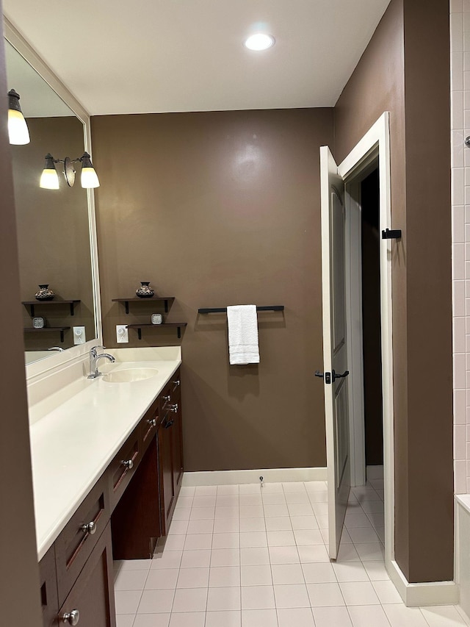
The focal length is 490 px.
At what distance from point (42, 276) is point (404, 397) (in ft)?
5.78

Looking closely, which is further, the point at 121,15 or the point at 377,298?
the point at 377,298

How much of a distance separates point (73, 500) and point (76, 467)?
0.74 feet

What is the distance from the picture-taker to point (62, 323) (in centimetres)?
261

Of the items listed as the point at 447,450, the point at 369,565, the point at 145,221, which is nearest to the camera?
the point at 447,450

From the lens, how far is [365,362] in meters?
3.47

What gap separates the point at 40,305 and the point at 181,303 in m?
1.16

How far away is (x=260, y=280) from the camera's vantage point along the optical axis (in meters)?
3.36

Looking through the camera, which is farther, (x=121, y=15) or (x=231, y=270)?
(x=231, y=270)

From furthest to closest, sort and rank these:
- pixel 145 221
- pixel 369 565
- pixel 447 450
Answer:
pixel 145 221, pixel 369 565, pixel 447 450

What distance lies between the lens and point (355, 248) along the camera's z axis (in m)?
3.20

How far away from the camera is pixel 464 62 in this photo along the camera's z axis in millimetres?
1917

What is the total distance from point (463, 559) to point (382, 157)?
67.7 inches

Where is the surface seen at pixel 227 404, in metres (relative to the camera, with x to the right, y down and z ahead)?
(-0.05, 0.63, 3.40)

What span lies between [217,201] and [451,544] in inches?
93.7

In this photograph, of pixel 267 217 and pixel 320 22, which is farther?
pixel 267 217

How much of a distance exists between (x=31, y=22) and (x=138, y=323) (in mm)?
1839

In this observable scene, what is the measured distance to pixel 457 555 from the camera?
2.03 meters

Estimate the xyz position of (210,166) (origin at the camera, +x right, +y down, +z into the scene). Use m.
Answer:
(-0.17, -0.99, 3.32)

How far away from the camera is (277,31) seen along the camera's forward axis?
2.25 m

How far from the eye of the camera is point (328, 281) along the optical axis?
7.96 ft

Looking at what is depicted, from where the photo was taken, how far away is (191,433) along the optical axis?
11.2 ft

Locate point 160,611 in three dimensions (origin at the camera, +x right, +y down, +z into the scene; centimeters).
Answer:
(-32, 127, 209)
